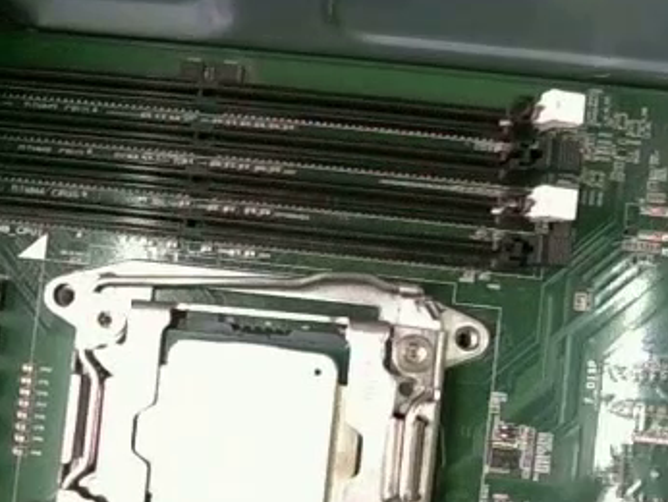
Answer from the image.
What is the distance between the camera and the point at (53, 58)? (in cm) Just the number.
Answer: 18.5
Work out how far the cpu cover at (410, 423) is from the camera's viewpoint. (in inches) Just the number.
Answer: 6.6
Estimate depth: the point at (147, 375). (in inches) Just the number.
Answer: 6.6
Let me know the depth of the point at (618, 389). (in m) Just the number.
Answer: 0.174
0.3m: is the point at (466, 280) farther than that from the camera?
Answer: No
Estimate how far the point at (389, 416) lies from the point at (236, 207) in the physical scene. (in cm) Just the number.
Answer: 5.9
